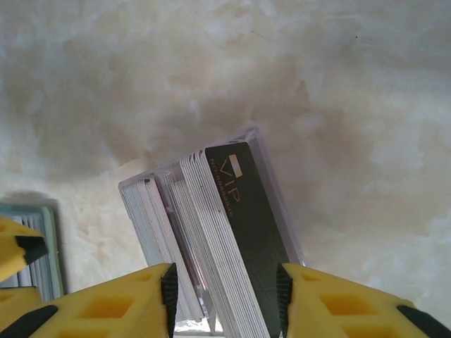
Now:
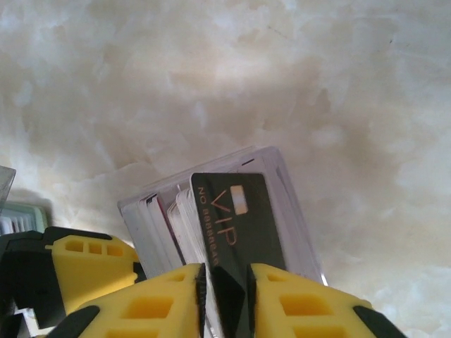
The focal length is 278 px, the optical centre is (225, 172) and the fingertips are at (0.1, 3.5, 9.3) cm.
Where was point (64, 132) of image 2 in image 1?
[71, 134]
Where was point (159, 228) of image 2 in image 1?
[156, 206]
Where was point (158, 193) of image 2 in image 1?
[156, 173]
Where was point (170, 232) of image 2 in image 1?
[165, 210]
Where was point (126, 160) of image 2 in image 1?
[129, 156]
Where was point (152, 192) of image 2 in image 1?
[151, 173]
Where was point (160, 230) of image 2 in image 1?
[156, 208]
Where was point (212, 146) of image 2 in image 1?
[206, 138]
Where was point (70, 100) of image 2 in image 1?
[77, 105]
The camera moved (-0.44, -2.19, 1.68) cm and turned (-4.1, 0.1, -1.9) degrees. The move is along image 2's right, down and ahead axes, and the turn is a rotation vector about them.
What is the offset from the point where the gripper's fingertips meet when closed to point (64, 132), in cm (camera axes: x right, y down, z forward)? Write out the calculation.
Match in image 1: (71, 134)
Lens distortion: small
With the camera's turn undone = (71, 134) rotated by (4.1, -0.1, 1.9) degrees = (70, 108)
Parallax in y = 108 - 132 = -24 px
Pixels from centre = 108 - 172 = -64 px
Depth = (focal length × move down - pixels from centre × move ahead) / parallax = (278 × (-2.19) - (-64) × 1.68) / (-24) = (-608.82 - (-107.52)) / (-24) = -501.3 / (-24) = 20.9 cm
Right of the camera = (x - centre x) × depth / focal length = (64 - 225) × 20.9 / 278 = -12.1 cm
Down from the camera = (y - centre y) × depth / focal length = (132 - 172) × 20.9 / 278 = -3.0 cm
From the fingertips = (right, down, depth) - fingertips = (-12.1, -3.0, 20.9) - (0.1, 3.5, 9.3) = (-12.2, -6.5, 11.6) cm
Would closing now pinch that exact spot? no
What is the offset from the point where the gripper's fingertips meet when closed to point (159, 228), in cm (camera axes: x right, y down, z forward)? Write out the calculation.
Match in image 1: (156, 206)
Lens distortion: small
With the camera's turn undone = (156, 206) rotated by (4.1, -0.1, 1.9) degrees = (155, 184)
Parallax in y = 184 - 228 = -44 px
Pixels from centre = 184 - 172 = 12 px
Depth = (focal length × move down - pixels from centre × move ahead) / parallax = (278 × (-2.19) - 12 × 1.68) / (-44) = (-608.82 - 20.16) / (-44) = -628.98 / (-44) = 14.3 cm
Right of the camera = (x - centre x) × depth / focal length = (159 - 225) × 14.3 / 278 = -3.4 cm
Down from the camera = (y - centre y) × depth / focal length = (228 - 172) × 14.3 / 278 = 2.9 cm
From the fingertips = (right, down, depth) - fingertips = (-3.4, 2.9, 14.3) - (0.1, 3.5, 9.3) = (-3.5, -0.6, 5.0) cm
Would closing now pinch that exact spot? no
